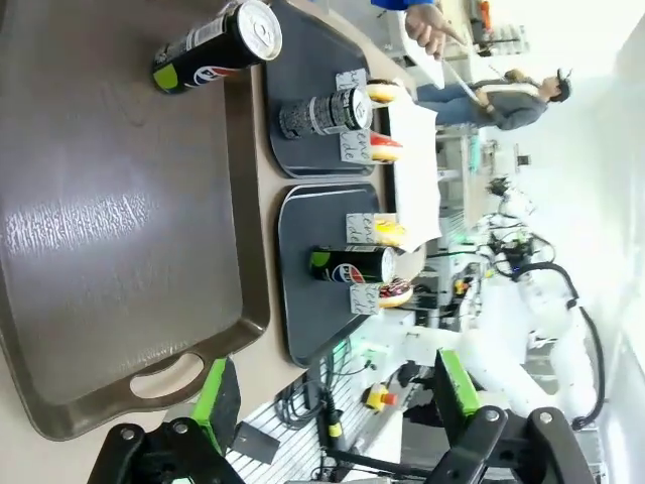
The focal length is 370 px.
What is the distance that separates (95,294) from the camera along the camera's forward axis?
256 mm

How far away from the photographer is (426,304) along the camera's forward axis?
2876 millimetres

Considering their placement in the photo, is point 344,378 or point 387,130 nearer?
point 387,130

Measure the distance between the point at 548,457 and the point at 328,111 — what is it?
16.08 inches

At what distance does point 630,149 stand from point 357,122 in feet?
16.123

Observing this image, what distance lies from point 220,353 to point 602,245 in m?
5.380

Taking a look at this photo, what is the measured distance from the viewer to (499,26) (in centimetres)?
405.9

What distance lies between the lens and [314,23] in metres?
0.525

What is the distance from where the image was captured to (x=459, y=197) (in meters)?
3.009

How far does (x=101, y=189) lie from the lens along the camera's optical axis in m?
0.258

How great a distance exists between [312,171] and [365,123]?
138 mm

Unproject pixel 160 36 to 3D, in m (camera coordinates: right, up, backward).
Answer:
(-0.157, 0.204, -0.290)

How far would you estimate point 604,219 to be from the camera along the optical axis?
12.884 feet

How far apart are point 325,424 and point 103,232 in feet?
2.612

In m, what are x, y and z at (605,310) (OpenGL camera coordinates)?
(3.922, -0.877, -3.928)

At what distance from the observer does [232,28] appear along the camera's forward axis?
8.82 inches

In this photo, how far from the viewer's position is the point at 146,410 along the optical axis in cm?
26.4

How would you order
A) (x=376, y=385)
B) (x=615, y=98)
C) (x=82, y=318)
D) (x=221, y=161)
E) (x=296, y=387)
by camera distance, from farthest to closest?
(x=615, y=98)
(x=376, y=385)
(x=296, y=387)
(x=221, y=161)
(x=82, y=318)

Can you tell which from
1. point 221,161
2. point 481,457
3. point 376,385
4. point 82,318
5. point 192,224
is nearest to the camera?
point 481,457

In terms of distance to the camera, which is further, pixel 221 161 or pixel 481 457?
pixel 221 161

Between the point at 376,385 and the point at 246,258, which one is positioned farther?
the point at 376,385

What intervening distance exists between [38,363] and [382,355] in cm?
95.5

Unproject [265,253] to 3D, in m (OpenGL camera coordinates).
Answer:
(-0.064, -0.008, -0.410)
